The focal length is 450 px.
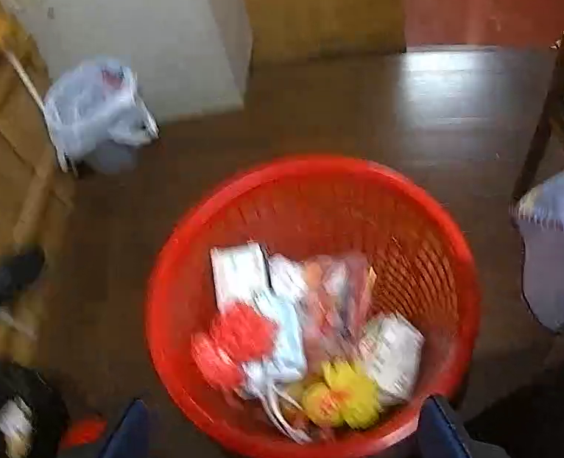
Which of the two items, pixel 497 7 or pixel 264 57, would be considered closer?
pixel 264 57

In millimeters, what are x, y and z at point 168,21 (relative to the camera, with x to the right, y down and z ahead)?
(-274, -515, 1012)

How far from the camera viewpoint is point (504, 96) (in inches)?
46.77

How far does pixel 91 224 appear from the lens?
109.7cm

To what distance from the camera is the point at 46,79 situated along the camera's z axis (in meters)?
1.053

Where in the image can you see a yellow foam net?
(347, 392)

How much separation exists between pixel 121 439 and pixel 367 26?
1.543 m

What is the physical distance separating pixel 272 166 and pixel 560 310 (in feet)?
0.704

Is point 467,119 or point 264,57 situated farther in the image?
point 264,57

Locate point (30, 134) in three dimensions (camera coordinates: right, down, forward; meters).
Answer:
(-0.612, -0.248, 0.977)

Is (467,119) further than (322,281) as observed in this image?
Yes

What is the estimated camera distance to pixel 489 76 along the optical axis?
126.3cm

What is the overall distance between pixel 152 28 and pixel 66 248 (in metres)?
0.594

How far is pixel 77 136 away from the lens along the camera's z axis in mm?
995

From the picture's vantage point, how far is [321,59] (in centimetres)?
138.6

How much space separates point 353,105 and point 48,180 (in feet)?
2.727

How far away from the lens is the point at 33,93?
976 mm

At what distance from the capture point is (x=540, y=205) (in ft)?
0.522
